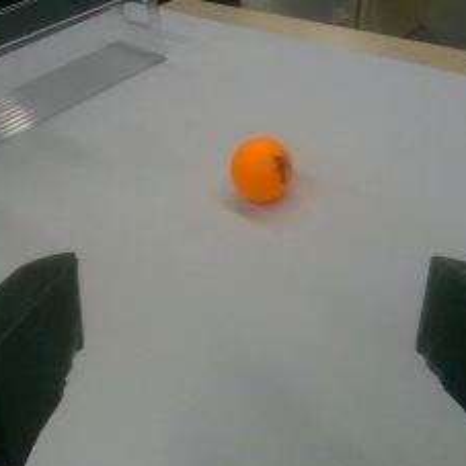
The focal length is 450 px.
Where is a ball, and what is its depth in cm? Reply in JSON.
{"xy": [263, 169], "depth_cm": 27.3}
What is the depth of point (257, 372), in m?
0.215
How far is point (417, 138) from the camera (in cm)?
33.1
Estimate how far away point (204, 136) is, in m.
0.367
